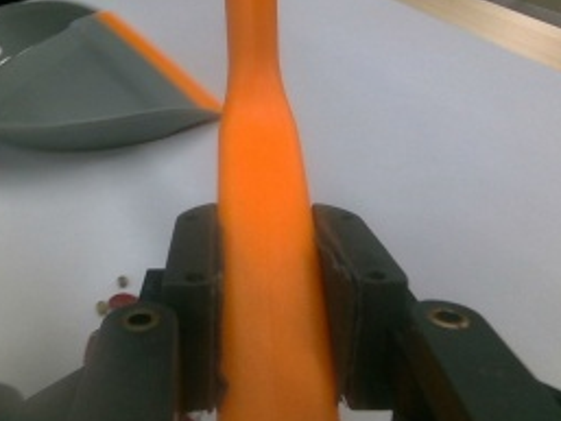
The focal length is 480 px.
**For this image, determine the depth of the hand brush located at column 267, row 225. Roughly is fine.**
3 in

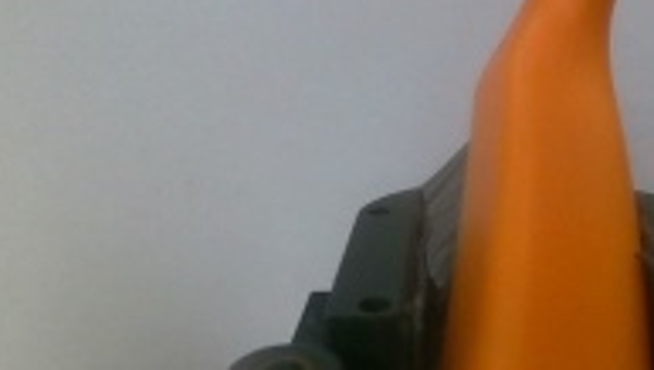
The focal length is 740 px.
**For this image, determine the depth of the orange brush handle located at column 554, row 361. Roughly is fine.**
3 in

